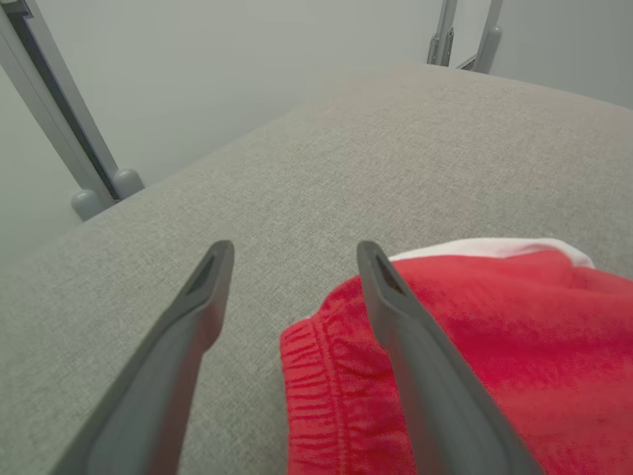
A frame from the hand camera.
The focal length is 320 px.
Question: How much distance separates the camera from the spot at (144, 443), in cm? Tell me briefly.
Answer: The estimated depth of the spot at (144, 443) from the camera is 5.2 cm.

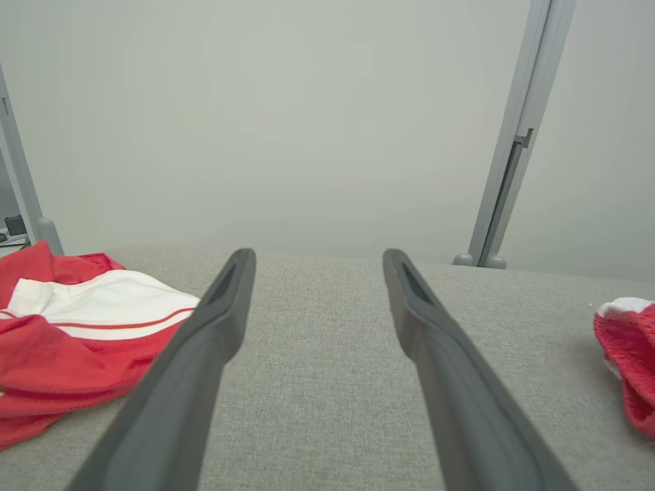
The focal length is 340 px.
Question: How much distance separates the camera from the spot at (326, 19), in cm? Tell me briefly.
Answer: The estimated depth of the spot at (326, 19) from the camera is 54.1 cm.

